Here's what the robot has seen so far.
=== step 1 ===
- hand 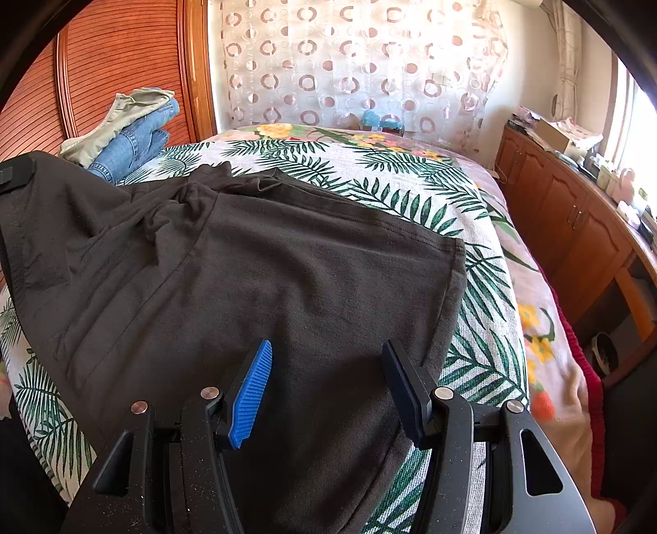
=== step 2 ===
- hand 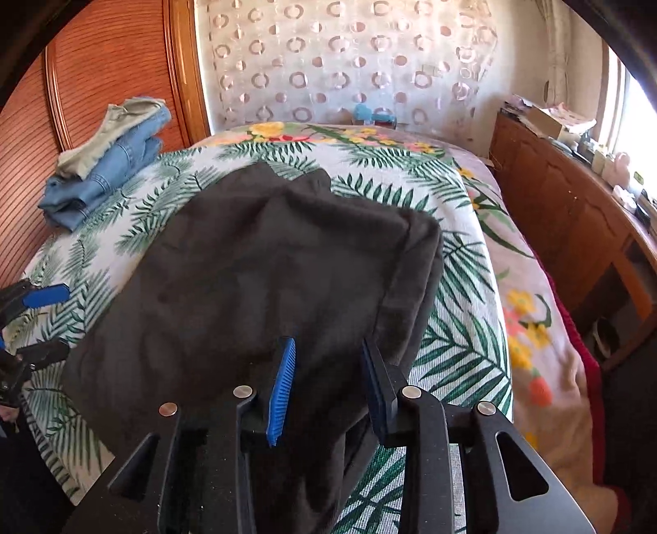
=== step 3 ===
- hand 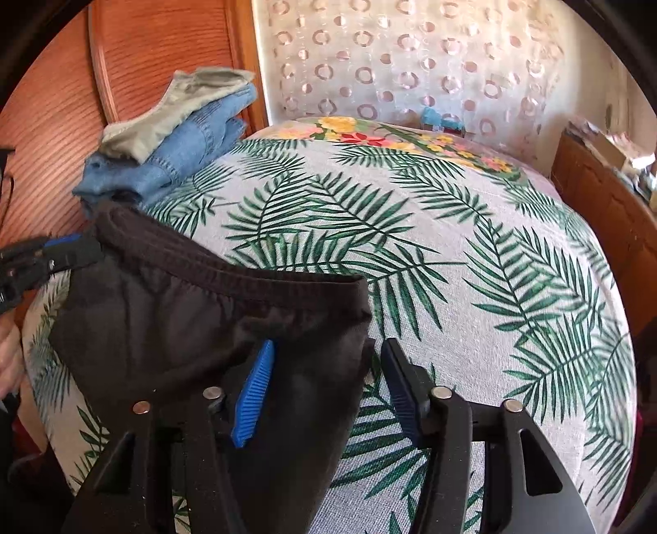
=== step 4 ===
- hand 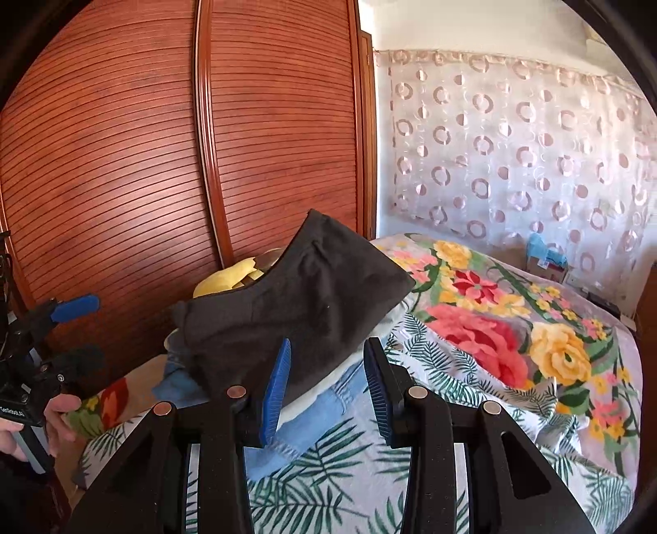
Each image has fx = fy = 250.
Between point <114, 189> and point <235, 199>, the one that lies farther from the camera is point <235, 199>.
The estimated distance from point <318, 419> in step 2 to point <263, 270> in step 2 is ninety-six millimetres.
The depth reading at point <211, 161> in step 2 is three hundred five millimetres.
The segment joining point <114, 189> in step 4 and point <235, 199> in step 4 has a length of four hundred forty-three millimetres.
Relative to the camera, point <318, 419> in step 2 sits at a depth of one hundred six millimetres.
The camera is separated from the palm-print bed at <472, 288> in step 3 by one hundred fifty-seven millimetres.
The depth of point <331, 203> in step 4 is one thousand two hundred sixty-two millimetres.
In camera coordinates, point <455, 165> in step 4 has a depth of one thousand three hundred sixty-one millimetres.
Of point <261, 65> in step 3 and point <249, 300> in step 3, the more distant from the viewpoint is point <261, 65> in step 3.
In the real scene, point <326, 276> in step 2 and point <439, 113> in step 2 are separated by two thousand fifty millimetres, point to point.
